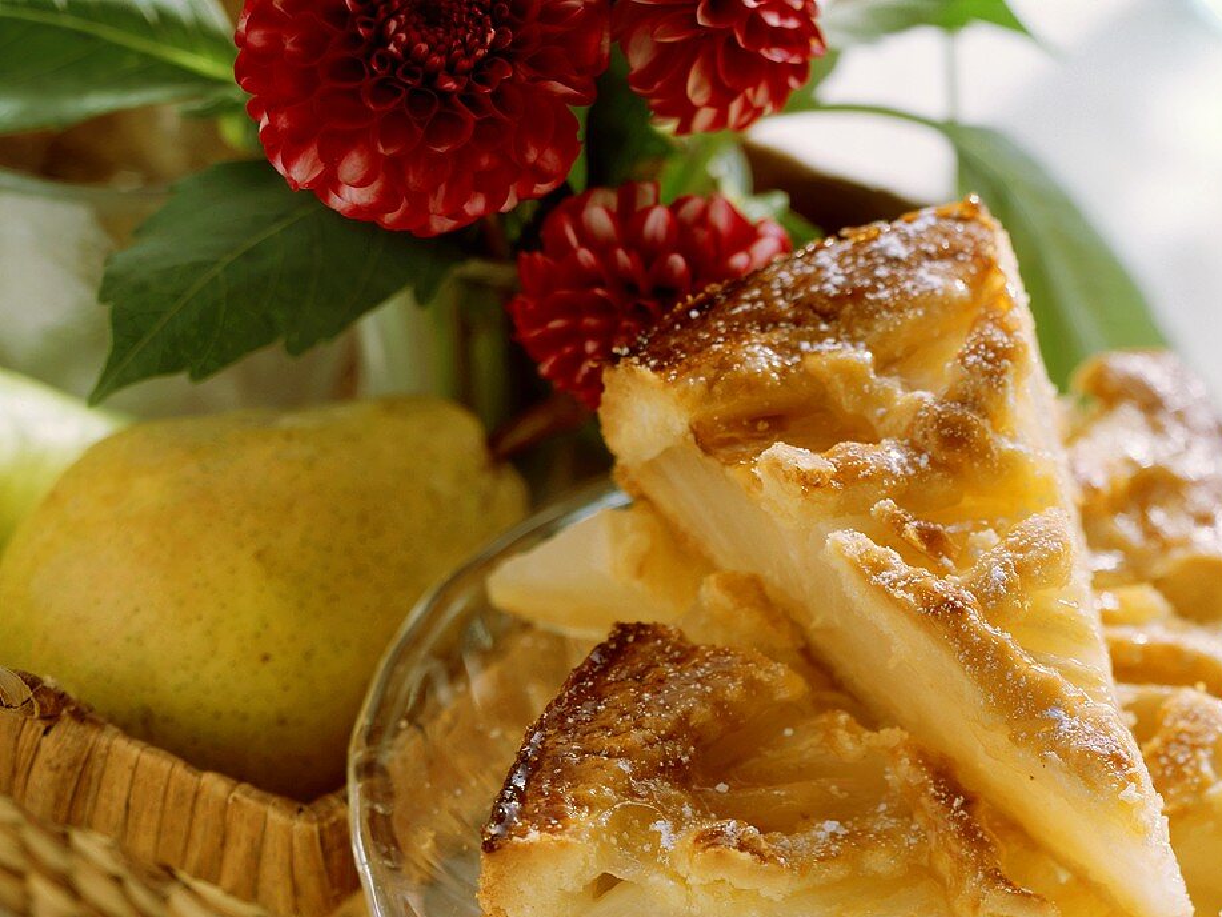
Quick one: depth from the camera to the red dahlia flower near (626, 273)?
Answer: approx. 0.444 meters
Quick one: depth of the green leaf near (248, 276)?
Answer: approx. 0.450 meters
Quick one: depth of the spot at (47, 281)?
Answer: approx. 0.517 meters
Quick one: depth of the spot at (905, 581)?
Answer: approx. 0.378 meters
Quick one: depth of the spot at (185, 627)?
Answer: approx. 0.451 meters
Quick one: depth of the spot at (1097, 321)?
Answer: approx. 0.546 meters
